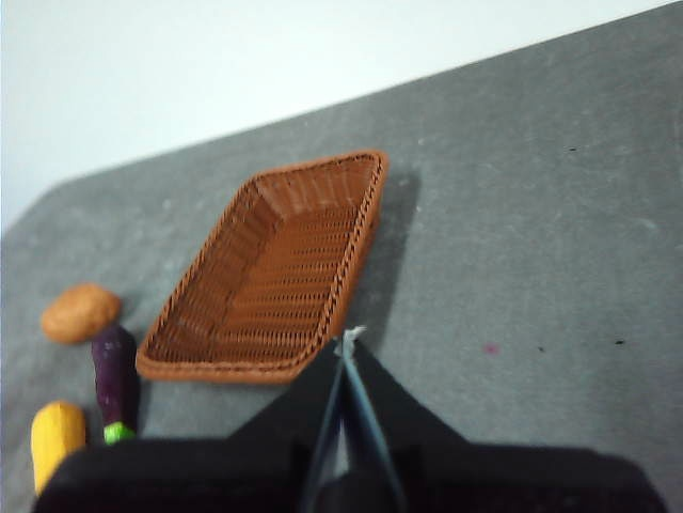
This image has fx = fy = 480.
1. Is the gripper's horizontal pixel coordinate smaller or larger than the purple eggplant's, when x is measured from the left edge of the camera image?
Larger.
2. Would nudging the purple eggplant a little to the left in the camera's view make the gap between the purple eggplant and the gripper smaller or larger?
Larger.
